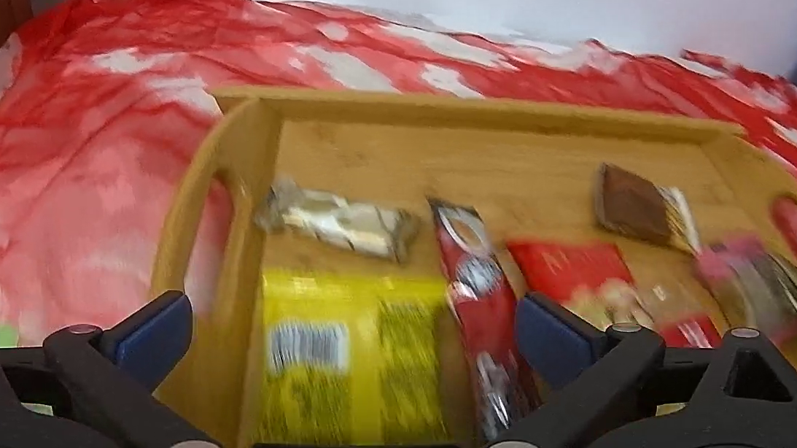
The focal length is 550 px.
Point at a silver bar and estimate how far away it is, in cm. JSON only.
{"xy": [340, 223], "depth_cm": 24.5}
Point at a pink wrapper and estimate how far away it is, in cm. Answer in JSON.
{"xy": [739, 271], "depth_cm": 21.8}
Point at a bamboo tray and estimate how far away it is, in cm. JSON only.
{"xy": [478, 114], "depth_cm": 32.7}
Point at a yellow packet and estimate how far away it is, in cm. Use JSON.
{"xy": [353, 354], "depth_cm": 19.0}
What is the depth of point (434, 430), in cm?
16.6
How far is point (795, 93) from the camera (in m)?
0.51
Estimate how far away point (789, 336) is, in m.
0.20
